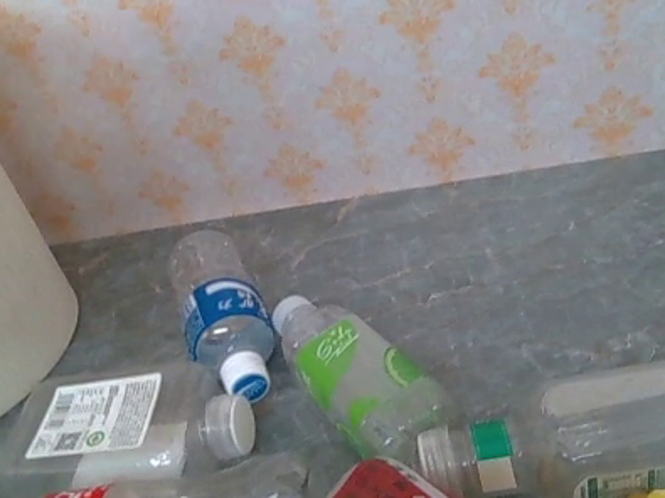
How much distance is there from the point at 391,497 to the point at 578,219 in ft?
1.02

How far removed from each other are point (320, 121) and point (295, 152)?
0.137ft

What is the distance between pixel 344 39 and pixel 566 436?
14.41 inches

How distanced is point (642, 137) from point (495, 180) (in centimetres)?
12.5

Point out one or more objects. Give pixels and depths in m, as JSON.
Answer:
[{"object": "blue-labelled bottle", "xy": [223, 317], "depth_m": 0.455}, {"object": "green-labelled bottle", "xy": [349, 367], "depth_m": 0.393}]

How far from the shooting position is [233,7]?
0.55 m

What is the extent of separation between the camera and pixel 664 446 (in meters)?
0.31

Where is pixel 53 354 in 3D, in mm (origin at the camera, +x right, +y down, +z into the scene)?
(-243, 91, 557)

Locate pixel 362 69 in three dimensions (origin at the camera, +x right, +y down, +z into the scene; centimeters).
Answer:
(2.5, -15.3, 56.9)

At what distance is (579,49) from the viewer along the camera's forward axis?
1.754 ft

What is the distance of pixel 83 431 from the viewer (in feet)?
1.38

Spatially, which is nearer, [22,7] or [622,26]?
[622,26]

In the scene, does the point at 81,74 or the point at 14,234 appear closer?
the point at 14,234

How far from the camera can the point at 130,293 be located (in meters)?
0.62

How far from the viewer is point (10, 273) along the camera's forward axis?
0.51 m

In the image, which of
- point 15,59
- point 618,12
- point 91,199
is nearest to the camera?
point 618,12

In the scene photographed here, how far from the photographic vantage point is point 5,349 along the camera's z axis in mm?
514

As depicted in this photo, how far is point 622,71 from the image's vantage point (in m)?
0.54
